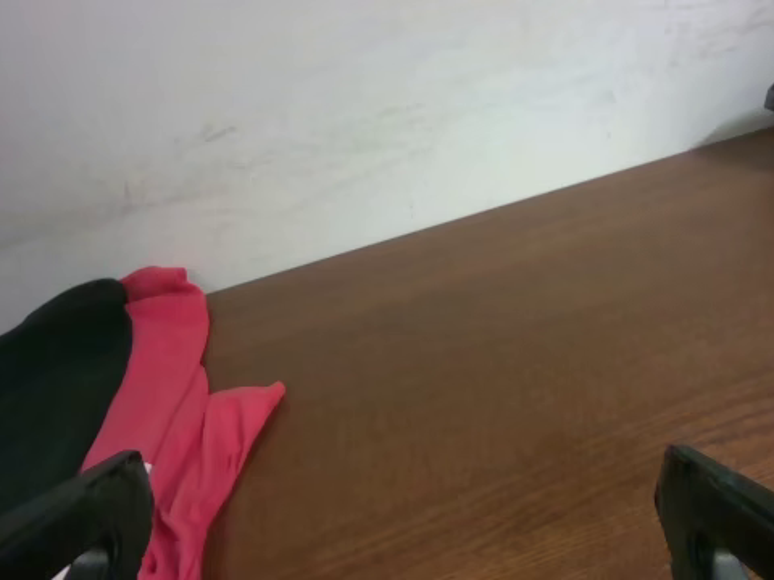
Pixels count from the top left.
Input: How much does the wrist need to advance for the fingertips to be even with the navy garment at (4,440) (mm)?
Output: 231
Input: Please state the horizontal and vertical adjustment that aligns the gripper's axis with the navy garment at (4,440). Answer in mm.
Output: left by 307, down by 203
